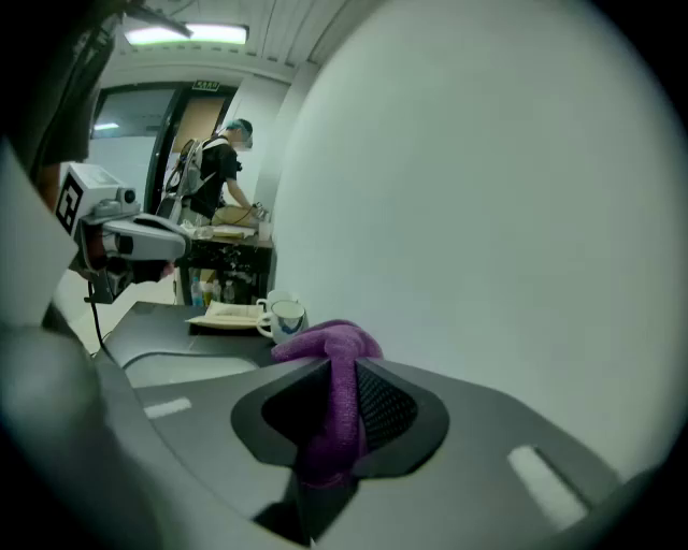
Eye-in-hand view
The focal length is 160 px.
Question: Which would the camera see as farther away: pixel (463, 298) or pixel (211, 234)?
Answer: pixel (211, 234)

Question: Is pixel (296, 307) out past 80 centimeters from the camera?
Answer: No

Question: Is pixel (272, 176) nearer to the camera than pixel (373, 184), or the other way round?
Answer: pixel (373, 184)

